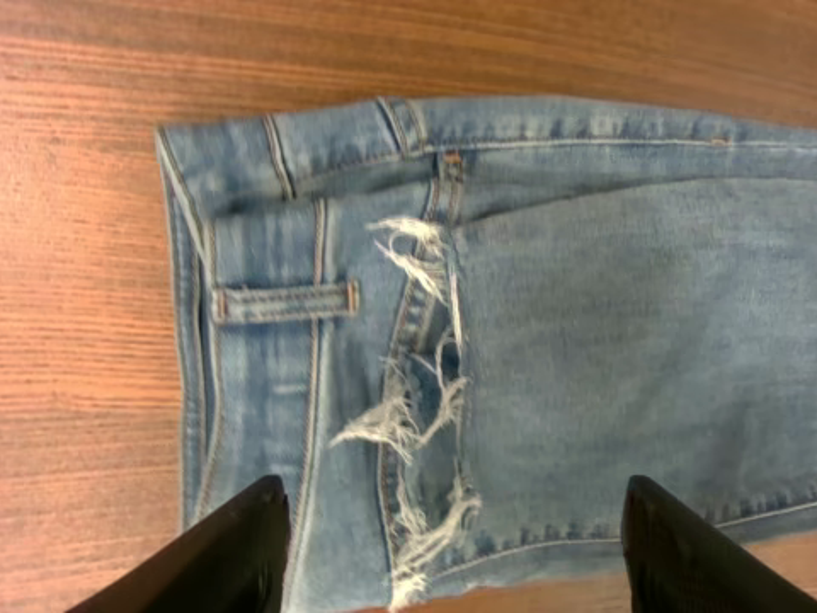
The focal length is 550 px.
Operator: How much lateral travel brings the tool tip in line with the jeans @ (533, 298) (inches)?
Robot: Approximately 1.3 in right.
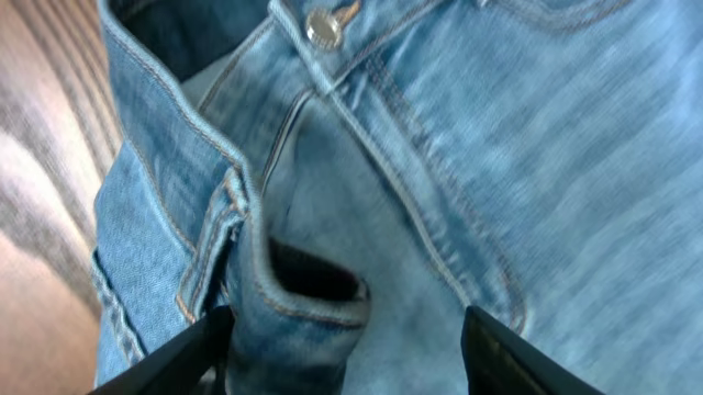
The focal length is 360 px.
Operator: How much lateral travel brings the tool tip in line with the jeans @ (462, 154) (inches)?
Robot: Approximately 2.1 in right.
